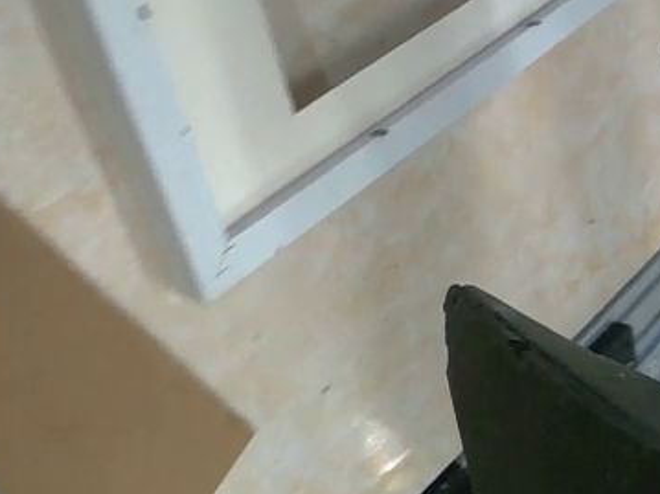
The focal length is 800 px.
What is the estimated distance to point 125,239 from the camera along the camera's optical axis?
289 millimetres

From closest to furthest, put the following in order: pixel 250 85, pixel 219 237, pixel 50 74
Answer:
pixel 50 74, pixel 219 237, pixel 250 85

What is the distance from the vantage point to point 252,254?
0.990ft

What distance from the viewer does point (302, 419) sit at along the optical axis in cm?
38.0

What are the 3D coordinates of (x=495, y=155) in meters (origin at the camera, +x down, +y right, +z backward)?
(-0.050, 0.087, -0.444)

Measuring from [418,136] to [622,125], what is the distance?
235 millimetres

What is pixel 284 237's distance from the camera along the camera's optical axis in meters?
0.312

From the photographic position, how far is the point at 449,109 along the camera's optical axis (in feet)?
1.205

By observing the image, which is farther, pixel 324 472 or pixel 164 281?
pixel 324 472

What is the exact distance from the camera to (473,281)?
45.5 centimetres

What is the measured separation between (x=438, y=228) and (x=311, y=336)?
9.6cm

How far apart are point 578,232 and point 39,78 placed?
1.226 feet

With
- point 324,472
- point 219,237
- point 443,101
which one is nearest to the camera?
point 219,237

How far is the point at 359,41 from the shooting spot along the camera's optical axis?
1.163 feet

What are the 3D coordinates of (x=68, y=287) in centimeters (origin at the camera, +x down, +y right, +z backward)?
(1.5, -9.3, -27.5)

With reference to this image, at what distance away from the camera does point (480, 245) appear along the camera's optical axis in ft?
1.484

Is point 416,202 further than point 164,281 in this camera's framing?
Yes

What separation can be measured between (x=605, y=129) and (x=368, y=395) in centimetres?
24.0

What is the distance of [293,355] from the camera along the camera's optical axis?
36.6cm

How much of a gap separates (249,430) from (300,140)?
0.130 meters

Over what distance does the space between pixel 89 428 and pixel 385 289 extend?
166 mm

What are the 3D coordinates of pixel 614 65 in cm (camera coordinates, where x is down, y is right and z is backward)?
(-11.4, 17.4, -51.6)

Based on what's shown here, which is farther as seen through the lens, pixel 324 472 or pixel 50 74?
pixel 324 472
